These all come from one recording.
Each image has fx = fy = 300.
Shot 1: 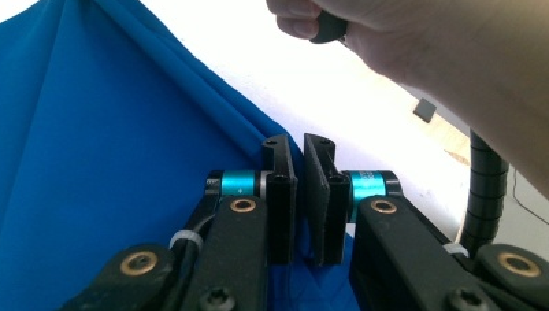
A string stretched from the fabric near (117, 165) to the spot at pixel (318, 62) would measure 0.212 meters.
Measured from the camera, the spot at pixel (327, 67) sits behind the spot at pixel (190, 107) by 0.117 meters.
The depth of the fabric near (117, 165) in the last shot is 0.139 meters.
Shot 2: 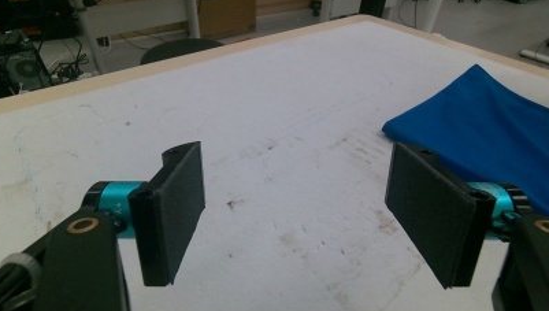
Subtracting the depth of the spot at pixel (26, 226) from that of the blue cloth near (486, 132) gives 0.107 meters.
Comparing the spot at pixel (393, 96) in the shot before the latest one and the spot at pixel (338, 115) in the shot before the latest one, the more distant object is the spot at pixel (393, 96) in the shot before the latest one.
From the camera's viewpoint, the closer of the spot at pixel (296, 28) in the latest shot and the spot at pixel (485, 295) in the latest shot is the spot at pixel (485, 295) in the latest shot.
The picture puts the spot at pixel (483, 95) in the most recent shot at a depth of 0.358 meters.
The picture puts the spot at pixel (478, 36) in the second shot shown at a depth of 2.480 meters.
